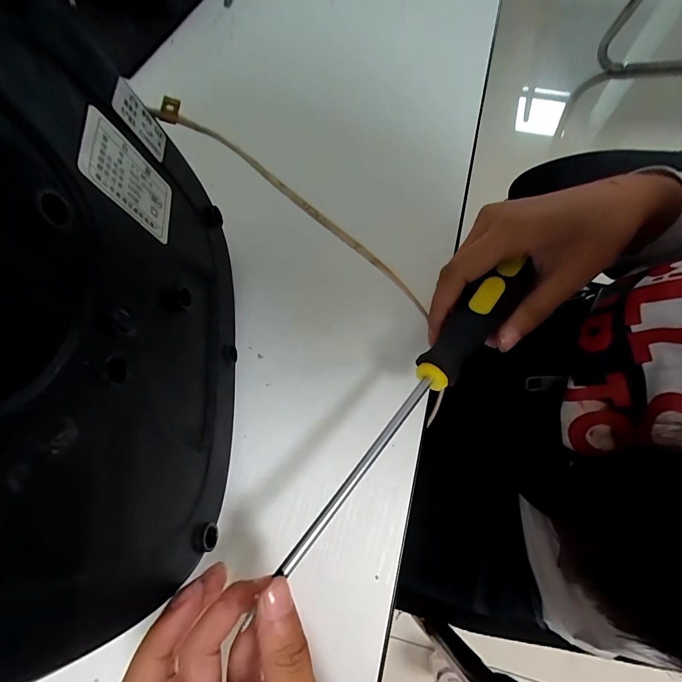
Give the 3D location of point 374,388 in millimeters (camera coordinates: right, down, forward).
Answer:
(21, 29, 238)

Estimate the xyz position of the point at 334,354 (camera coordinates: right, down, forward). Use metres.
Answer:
(-0.004, 0.009, 0.242)

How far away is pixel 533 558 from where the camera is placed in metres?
0.36

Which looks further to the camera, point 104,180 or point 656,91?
point 656,91

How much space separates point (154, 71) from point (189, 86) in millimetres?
32

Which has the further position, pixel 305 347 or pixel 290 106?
pixel 290 106

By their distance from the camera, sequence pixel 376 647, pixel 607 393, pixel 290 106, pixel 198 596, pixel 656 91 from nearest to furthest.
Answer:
pixel 198 596 < pixel 376 647 < pixel 607 393 < pixel 290 106 < pixel 656 91

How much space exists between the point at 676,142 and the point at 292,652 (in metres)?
1.79

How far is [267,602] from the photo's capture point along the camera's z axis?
5.69 inches

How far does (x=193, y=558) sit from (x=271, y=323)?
136 millimetres

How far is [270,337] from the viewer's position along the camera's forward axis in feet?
0.82

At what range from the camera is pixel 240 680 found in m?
0.17

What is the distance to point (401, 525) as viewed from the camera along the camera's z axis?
21.7 centimetres

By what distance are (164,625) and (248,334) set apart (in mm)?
155

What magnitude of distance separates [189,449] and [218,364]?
5.7 centimetres

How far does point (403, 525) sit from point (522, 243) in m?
0.17

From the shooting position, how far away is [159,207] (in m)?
0.18

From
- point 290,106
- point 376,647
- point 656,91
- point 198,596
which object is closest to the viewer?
point 198,596

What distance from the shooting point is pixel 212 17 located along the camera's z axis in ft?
1.08

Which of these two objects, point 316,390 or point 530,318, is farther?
point 316,390

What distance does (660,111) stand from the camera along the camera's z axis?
1242mm

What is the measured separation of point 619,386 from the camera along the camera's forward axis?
23.9 centimetres

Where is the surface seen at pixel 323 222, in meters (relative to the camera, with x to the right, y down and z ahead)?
(-0.010, -0.070, 0.225)
